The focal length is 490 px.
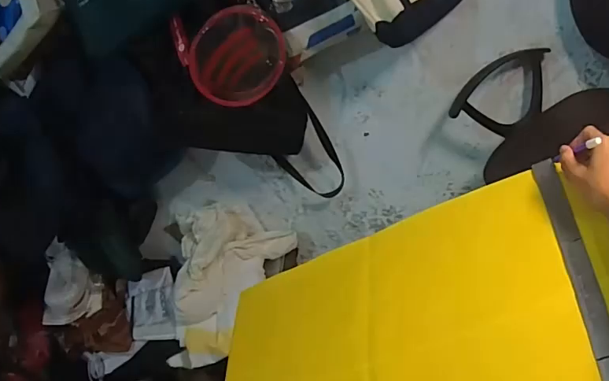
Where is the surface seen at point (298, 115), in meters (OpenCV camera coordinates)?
(-0.021, -0.188, 1.225)

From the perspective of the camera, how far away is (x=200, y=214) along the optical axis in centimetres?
151.2

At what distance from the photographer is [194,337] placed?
1.509m

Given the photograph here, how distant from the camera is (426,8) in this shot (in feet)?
3.092

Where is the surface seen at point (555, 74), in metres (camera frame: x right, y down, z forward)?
(0.637, -0.323, 1.122)

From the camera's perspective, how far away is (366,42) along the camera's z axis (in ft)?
3.833

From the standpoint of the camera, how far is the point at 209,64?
102.6 cm

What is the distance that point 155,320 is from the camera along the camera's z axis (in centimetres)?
158.6

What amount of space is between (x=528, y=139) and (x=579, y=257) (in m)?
0.746

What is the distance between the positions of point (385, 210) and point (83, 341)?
119.9 cm

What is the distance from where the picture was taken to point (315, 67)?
123.6 cm

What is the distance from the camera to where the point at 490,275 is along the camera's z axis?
1.826ft

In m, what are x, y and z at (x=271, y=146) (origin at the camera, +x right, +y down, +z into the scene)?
(-0.090, -0.115, 1.294)

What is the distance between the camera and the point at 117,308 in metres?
1.647
